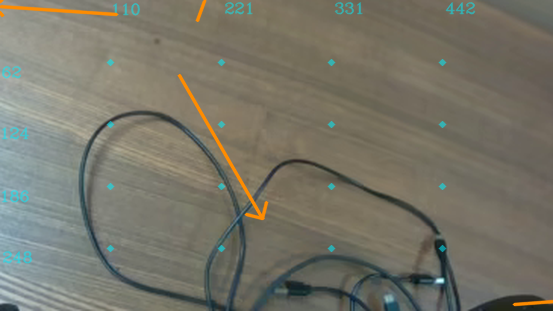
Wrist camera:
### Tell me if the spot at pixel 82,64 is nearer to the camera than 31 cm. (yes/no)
no

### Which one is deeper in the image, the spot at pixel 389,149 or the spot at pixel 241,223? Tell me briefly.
The spot at pixel 389,149, it's more distant.

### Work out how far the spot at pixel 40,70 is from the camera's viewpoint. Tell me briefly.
That's 42 cm.

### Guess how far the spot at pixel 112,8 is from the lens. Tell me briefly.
I'd say 47 cm.

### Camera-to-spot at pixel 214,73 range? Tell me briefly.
About 49 cm from the camera.

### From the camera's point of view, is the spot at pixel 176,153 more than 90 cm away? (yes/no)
no

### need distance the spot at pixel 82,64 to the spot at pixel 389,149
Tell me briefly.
Somewhere around 32 cm.

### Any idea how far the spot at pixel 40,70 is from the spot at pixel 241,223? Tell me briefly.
roughly 23 cm

